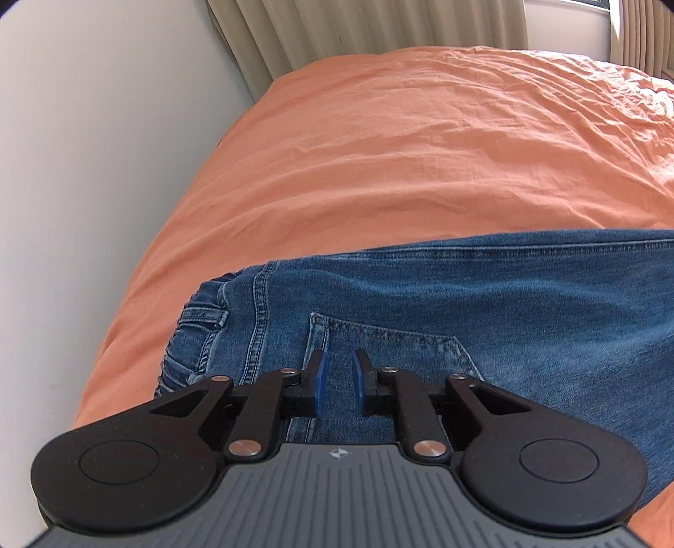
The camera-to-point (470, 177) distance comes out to 32.9cm.
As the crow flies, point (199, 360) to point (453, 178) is 31.8cm.
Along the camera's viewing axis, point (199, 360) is 23.4cm out.
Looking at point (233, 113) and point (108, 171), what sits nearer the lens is point (108, 171).
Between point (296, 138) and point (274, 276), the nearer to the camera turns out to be point (274, 276).
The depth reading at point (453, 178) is 33.3cm.
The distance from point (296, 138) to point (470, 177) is 28.7cm.
